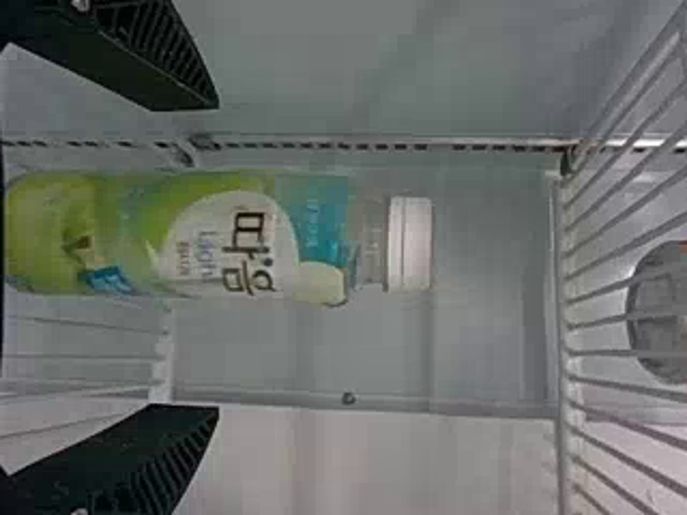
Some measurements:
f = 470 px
**Question:** How far is pixel [539, 69] from me, looking through this camera?
(A) 0.242 meters
(B) 0.153 meters
**Answer:** A

**Question:** Taking 0.2 meters as the threshold, is pixel [501, 192] beyond it from the camera?
(A) Yes
(B) No
**Answer:** A

**Question:** For this photo, is pixel [215, 181] or pixel [224, 337] closer to the camera?
(A) pixel [215, 181]
(B) pixel [224, 337]
**Answer:** A

**Question:** Is distance camera to pixel [35, 230] smaller than 0.29 meters?
(A) Yes
(B) No
**Answer:** A

